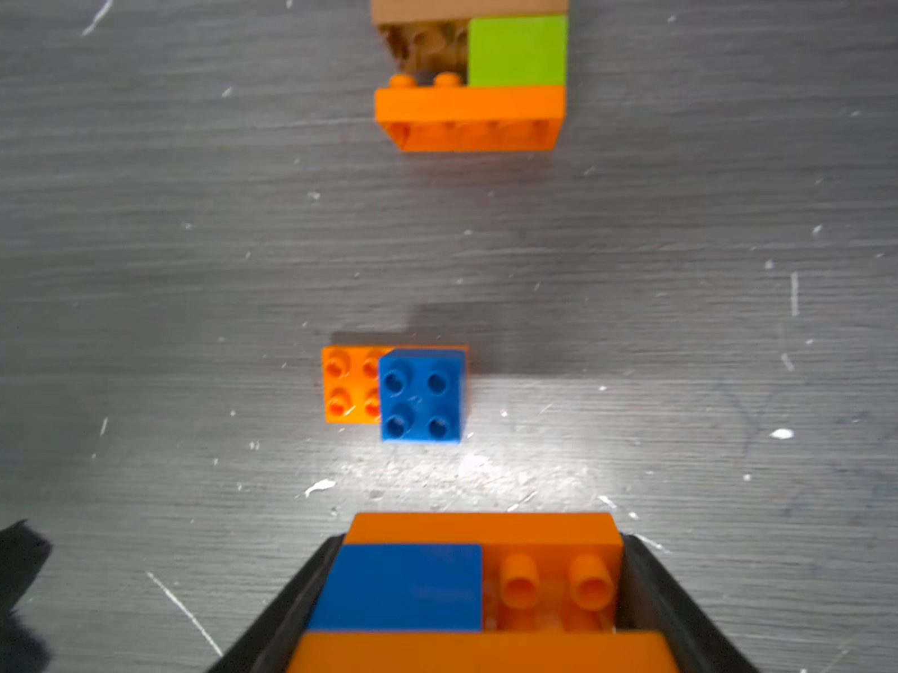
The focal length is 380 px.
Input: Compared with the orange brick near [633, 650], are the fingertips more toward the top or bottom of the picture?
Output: top
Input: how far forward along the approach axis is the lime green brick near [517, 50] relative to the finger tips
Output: roughly 8.3 cm
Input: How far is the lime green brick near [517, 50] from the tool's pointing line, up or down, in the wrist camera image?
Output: up: 11.1 cm
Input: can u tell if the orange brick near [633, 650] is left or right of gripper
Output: right
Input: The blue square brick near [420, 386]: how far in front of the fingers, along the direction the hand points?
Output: roughly 5.6 cm
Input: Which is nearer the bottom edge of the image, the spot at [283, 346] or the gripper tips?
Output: the gripper tips
